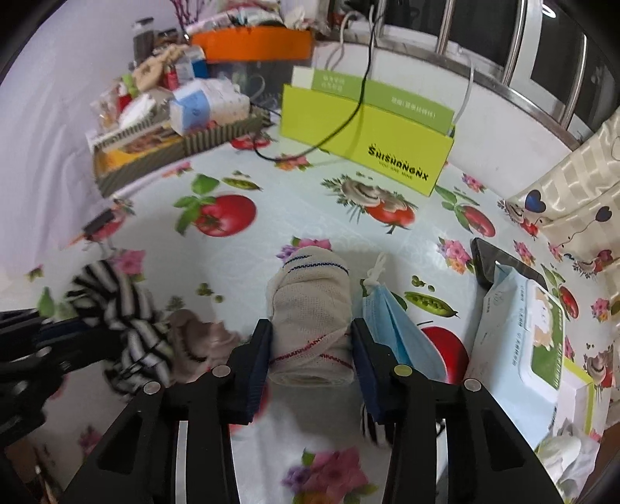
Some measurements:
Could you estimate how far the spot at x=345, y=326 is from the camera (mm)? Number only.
109
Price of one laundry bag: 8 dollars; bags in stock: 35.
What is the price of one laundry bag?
8 dollars
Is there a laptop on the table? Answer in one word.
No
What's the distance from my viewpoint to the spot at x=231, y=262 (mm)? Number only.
199
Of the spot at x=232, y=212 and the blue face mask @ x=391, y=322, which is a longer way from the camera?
spot at x=232, y=212
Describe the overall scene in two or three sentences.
A black gripper reaches over a table covered with a white cloth printed with fruit, vegetables and flowers, with a rolled beige fabric bundle between its jaws. Around it are other bunched-up fabric items and a light blue and white package. Storage boxes and assorted household items are at the back near a wall and a barred window.
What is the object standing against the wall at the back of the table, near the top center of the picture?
It is a yellow-green box with dark lettering on its front.
